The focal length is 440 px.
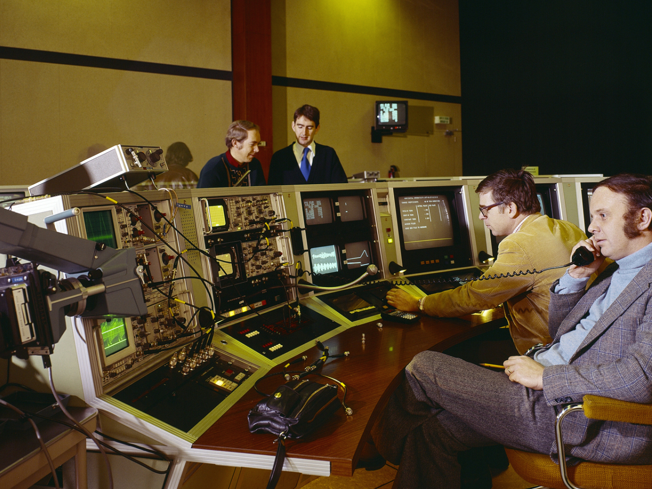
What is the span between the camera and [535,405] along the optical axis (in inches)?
52.0

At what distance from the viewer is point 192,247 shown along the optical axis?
1.62m

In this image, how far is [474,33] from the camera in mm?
6489

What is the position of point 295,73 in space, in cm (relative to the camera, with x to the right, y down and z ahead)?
(-37, -206, 526)

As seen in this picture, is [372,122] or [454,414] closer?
[454,414]

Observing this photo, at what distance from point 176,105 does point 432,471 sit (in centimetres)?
419

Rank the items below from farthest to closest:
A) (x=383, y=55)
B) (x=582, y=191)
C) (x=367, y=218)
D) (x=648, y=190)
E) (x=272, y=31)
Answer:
(x=383, y=55)
(x=272, y=31)
(x=582, y=191)
(x=367, y=218)
(x=648, y=190)

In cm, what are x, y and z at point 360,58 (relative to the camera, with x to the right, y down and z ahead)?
(46, -248, 579)

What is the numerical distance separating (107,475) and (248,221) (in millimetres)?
1025

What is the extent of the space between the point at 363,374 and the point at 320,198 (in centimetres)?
107

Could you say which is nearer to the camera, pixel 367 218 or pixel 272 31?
pixel 367 218

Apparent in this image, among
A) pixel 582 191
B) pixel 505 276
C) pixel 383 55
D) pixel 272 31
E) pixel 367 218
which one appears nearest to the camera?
pixel 505 276

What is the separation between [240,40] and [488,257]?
139 inches

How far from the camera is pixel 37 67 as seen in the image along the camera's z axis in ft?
12.6

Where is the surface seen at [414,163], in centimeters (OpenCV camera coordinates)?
(131, -119, 638)

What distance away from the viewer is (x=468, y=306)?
1.90 meters

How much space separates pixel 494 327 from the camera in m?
2.03

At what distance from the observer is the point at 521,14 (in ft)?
18.9

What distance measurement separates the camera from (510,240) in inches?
75.2

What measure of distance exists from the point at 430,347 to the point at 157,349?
98cm

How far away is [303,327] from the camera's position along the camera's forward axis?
1.78 metres

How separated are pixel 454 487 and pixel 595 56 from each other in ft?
17.4

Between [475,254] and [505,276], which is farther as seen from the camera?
[475,254]
